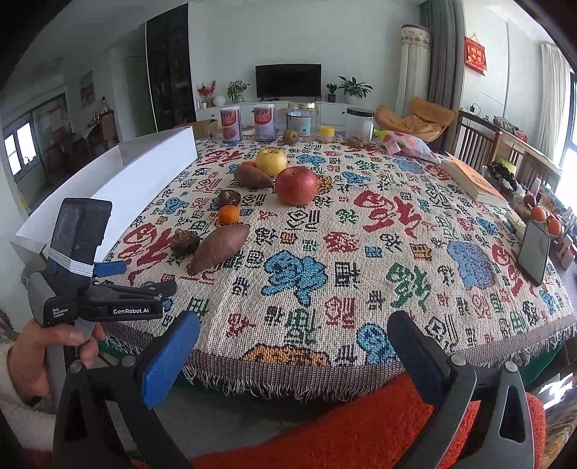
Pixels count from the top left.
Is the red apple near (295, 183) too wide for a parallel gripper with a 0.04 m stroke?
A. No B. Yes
B

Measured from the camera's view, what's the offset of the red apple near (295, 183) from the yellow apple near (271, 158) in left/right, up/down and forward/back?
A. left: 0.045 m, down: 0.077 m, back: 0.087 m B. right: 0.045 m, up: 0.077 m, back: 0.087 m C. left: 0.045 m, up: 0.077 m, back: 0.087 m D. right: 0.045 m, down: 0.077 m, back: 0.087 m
D

